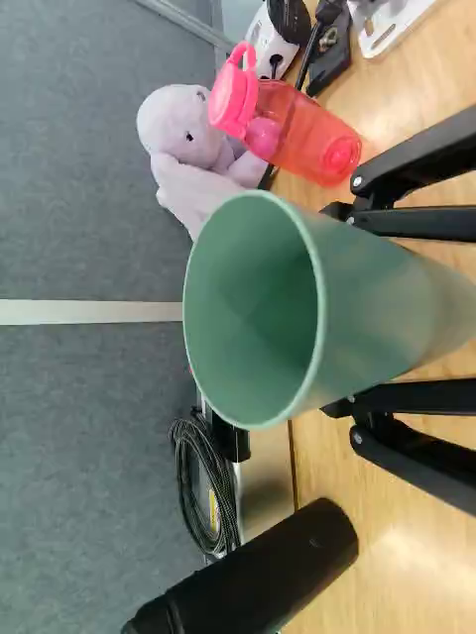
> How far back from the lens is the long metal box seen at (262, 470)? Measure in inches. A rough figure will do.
13in
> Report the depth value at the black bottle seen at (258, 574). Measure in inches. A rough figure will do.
9in
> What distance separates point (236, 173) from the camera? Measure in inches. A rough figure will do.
15in
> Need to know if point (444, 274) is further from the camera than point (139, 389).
No
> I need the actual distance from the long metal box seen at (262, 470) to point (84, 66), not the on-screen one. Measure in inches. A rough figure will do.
34in
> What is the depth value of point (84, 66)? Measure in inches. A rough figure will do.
20in
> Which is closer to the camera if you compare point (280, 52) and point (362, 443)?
Point (362, 443)
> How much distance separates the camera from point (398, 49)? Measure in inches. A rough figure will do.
10in
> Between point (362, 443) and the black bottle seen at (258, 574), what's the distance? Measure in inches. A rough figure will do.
9in
